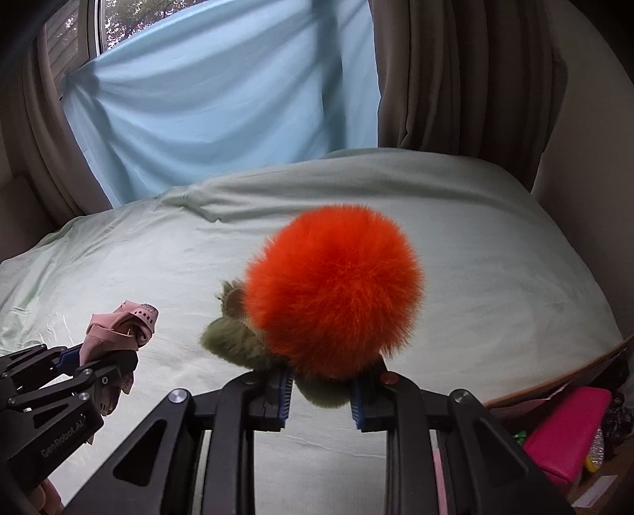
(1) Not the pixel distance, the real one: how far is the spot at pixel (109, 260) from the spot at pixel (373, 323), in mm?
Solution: Approximately 615 millimetres.
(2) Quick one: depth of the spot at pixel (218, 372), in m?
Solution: Approximately 0.247 metres.
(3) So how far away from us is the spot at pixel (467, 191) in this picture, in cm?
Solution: Approximately 39.3 centimetres.
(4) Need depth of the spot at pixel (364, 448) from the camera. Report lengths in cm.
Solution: Approximately 18.2 centimetres.
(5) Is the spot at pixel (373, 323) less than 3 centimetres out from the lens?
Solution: No.
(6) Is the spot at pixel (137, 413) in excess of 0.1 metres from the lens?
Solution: Yes.
